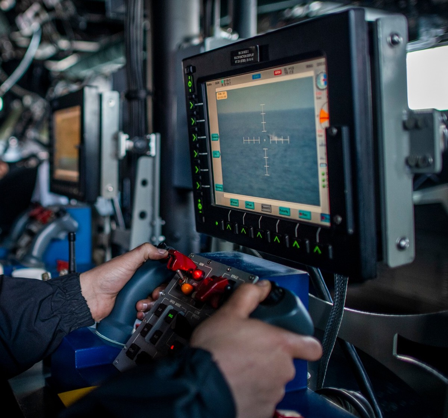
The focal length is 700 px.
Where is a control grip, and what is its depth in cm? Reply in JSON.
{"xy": [128, 300], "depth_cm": 118.1}
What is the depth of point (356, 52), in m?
0.880
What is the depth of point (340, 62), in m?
0.893
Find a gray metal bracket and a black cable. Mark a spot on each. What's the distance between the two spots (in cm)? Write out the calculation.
Gray metal bracket: pixel (393, 140), depth ≈ 90.5 cm
Black cable: pixel (332, 326), depth ≈ 107.5 cm
Gap in the image plane ≈ 27.4 cm
Depth gap = 107.5 − 90.5 = 17.0 cm
Distance = √(gap in the image plane² + depth gap²) = √(27.4² + 17.0²) = 32.2 cm
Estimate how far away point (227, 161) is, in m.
1.140
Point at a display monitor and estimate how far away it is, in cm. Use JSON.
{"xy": [305, 143], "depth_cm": 97.4}
